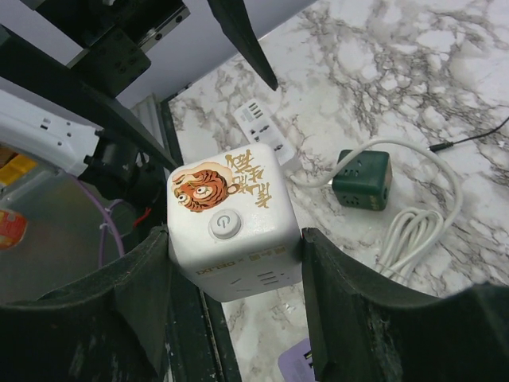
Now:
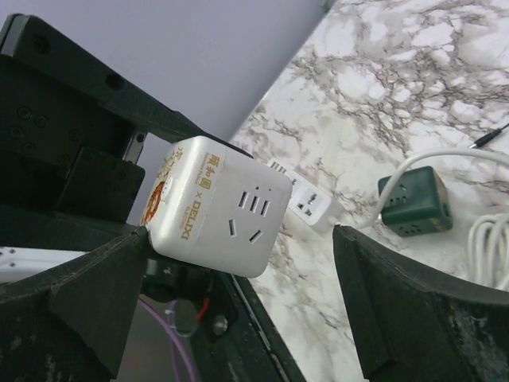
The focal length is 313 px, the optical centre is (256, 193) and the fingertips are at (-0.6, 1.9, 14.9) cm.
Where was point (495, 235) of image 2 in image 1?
[413, 224]
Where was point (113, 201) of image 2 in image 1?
[114, 78]
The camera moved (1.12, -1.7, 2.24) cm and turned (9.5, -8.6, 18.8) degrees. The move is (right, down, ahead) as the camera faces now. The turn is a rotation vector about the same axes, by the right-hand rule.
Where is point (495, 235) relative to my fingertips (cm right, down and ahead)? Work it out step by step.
Match in image 1: (413, 224)
Lens distortion: small
Without the rotation = (413, 224) rotated by (-9.5, 8.6, -18.8) degrees = (491, 215)
Shift in y = 215 − 235 = -20 px
Pixels from centre = 215 − 193 = 22 px
Depth = (focal length × move down − pixels from centre × move ahead) ÷ shift = (313 × (-1.7) − 22 × 2.24) ÷ (-20) = (-532.1 − 49.28) ÷ (-20) = -581.38 ÷ (-20) = 29.1 cm
Right of the camera ≈ 22.6 cm
Down from the camera ≈ 4.0 cm
From the fingertips = (right, down, depth) − fingertips = (22.6, 4.0, 29.1) − (-0.6, 1.9, 14.9) = (23.2, 2.1, 14.2) cm
Between the fingers? no
